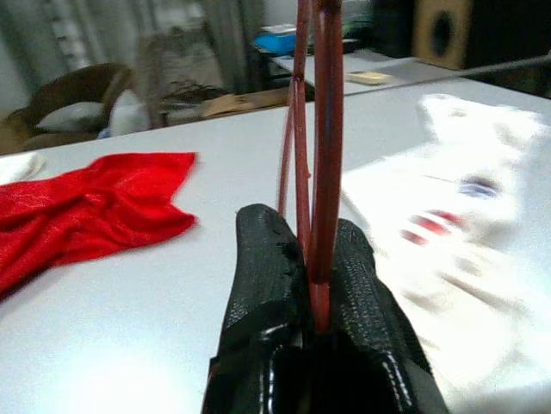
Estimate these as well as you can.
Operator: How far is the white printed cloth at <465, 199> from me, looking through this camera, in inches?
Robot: 13.9 inches.
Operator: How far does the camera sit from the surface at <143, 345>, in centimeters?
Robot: 27.0 centimeters.
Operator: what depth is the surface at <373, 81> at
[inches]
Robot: 33.5 inches.
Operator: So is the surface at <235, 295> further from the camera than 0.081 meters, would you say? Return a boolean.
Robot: False
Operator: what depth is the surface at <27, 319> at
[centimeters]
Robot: 29.9 centimeters.
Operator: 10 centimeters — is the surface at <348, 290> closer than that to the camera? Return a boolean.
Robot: True
